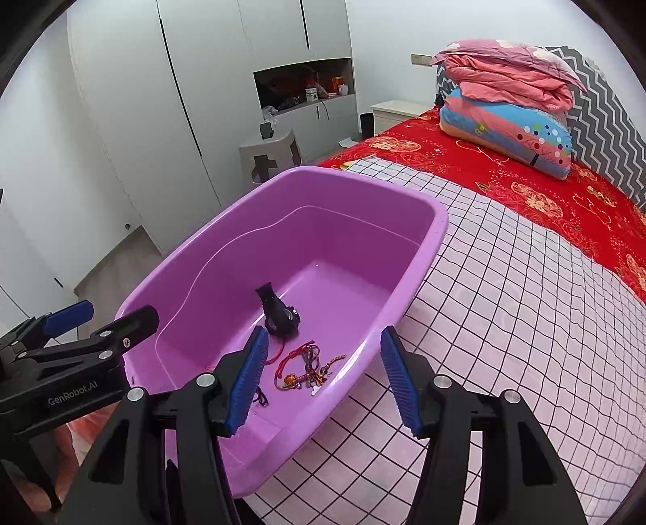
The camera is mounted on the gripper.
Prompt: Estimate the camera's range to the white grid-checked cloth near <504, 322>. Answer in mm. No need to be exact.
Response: 340

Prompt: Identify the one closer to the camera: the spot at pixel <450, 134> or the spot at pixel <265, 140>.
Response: spot at pixel <450, 134>

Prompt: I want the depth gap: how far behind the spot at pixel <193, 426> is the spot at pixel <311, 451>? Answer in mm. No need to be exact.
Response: 202

